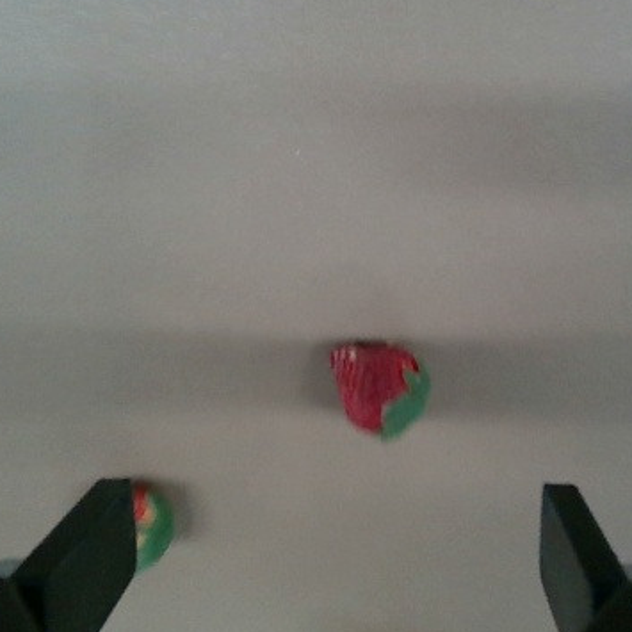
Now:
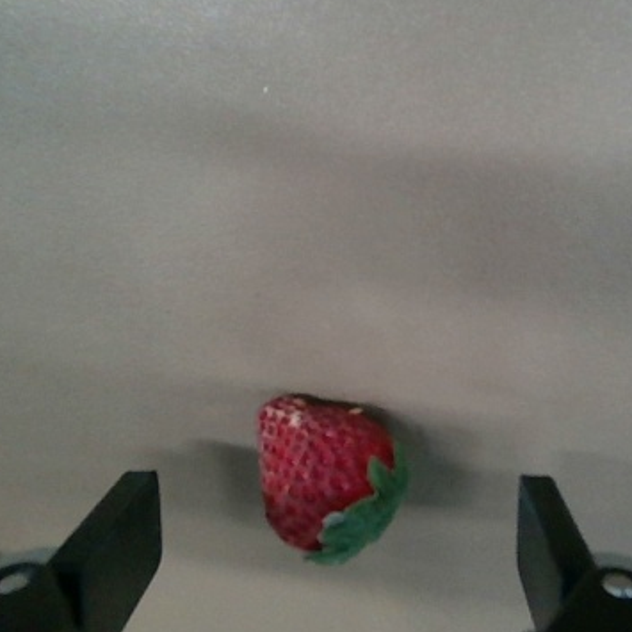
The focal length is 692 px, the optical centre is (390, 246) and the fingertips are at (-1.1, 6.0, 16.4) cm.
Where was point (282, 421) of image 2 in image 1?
[344, 358]
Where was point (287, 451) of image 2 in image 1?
[352, 375]
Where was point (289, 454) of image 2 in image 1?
[353, 377]
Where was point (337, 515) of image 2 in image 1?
[390, 407]
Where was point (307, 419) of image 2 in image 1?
[361, 355]
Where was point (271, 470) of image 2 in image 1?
[344, 387]
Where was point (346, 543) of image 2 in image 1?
[398, 424]
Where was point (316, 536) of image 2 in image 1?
[379, 423]
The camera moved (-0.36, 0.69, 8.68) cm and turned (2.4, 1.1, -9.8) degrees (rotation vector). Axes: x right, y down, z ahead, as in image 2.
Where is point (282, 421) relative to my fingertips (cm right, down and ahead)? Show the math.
In image 1: (344, 358)
Lens distortion: small
Corrected for the turn = (344, 358) rotated by (-2.4, -1.1, 9.8) degrees = (309, 377)
Shift in y = 377 − 421 = -44 px
Pixels from centre = 377 − 246 = 131 px
Depth = (focal length × move down − pixels from centre × move ahead) / shift = (692 × 0.69 − 131 × 8.68) / (-44) = (477.48 − 1137.08) / (-44) = -659.6 / (-44) = 15.0 cm
Right of the camera = (x − centre x) × depth / focal length = (282 − 390) × 15.0 / 692 = -2.3 cm
Down from the camera = (y − centre y) × depth / focal length = (421 − 246) × 15.0 / 692 = 3.8 cm
Offset = (right, down, depth) − fingertips = (-2.3, 3.8, 15.0) − (-1.1, 6.0, 16.4) = (-1.2, -2.2, -1.4) cm
Is that point where the fingertips would close? no
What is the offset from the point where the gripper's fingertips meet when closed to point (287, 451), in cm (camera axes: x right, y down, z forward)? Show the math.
In image 1: (352, 375)
Lens distortion: small
Corrected for the turn = (352, 375) rotated by (-2.4, -1.1, 9.8) degrees = (314, 396)
Shift in y = 396 − 451 = -55 px
Pixels from centre = 396 − 246 = 150 px
Depth = (focal length × move down − pixels from centre × move ahead) / shift = (692 × 0.69 − 150 × 8.68) / (-55) = (477.48 − 1302) / (-55) = -824.52 / (-55) = 15.0 cm
Right of the camera = (x − centre x) × depth / focal length = (287 − 390) × 15.0 / 692 = -2.2 cm
Down from the camera = (y − centre y) × depth / focal length = (451 − 246) × 15.0 / 692 = 4.4 cm
Offset = (right, down, depth) − fingertips = (-2.2, 4.4, 15.0) − (-1.1, 6.0, 16.4) = (-1.1, -1.6, -1.4) cm
Is that point where the fingertips would close? maybe
